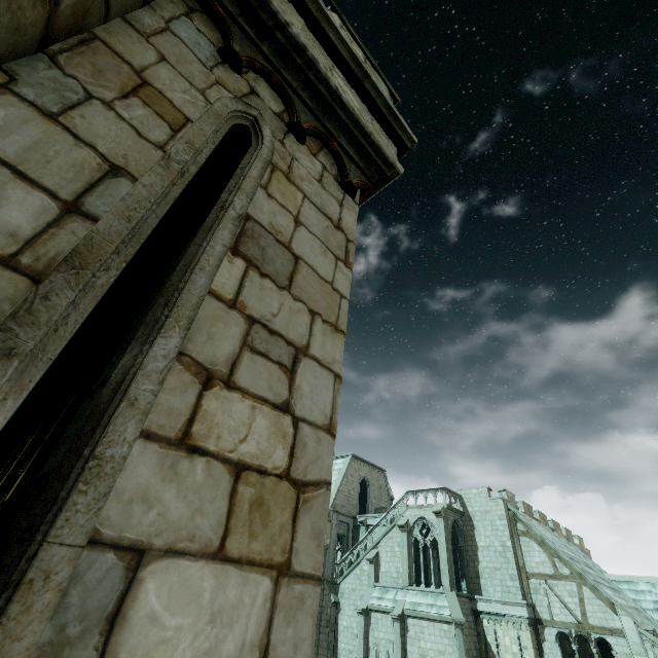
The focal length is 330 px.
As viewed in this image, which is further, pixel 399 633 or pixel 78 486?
pixel 399 633

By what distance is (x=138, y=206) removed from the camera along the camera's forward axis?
116 cm

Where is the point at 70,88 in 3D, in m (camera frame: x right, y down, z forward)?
(-0.90, -0.84, 1.15)

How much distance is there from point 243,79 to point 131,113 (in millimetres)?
1044

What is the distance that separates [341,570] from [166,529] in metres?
36.6

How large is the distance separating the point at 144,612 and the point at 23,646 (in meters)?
0.22

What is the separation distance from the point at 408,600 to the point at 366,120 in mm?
29380

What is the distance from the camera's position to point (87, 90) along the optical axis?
47.4 inches

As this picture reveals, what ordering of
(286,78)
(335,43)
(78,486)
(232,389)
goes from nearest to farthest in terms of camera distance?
(78,486) → (232,389) → (286,78) → (335,43)

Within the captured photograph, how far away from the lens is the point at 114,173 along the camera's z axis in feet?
3.76

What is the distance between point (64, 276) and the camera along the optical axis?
904mm

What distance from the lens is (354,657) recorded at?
24297mm

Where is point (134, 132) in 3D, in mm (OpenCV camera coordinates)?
(-758, -766, 1279)

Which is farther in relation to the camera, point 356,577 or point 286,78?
point 356,577

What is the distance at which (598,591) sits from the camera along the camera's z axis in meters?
19.7

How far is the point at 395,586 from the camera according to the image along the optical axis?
2444 centimetres

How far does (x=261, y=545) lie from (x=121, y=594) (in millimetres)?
381

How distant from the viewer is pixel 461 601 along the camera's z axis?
22.1 meters

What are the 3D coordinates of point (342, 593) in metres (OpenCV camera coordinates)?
(1.16, 22.08, 27.44)

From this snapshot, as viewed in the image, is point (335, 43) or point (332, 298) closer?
point (332, 298)

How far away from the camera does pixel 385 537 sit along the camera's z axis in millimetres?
27375

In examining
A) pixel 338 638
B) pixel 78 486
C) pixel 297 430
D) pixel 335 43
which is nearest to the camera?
pixel 78 486

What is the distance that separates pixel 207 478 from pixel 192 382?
11.6 inches
